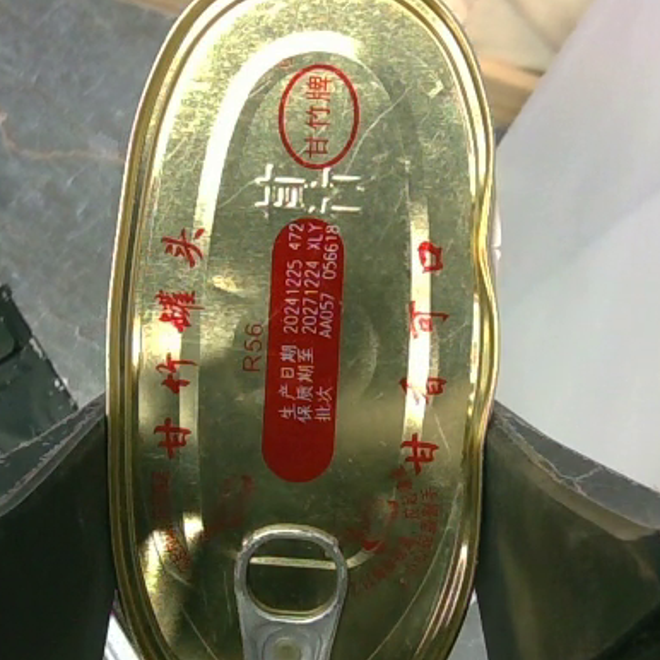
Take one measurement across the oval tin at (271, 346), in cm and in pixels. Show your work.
Physical size ~ 7.1 cm
Edges: (110, 346), (495, 346)
Size in the image = 495 - 110 = 385 px
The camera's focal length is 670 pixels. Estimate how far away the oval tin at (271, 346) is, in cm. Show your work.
Distance = focal length * physical size / size in the image = 670 * 7.1 / 385 = 12.4 cm
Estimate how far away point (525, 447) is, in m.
0.108
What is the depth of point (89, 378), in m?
0.470
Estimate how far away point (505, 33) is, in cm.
49.8
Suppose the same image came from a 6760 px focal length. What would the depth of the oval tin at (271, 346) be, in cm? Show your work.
Distance = focal length * physical size / size in the image = 6760 * 7.1 / 385 = 124.7 cm
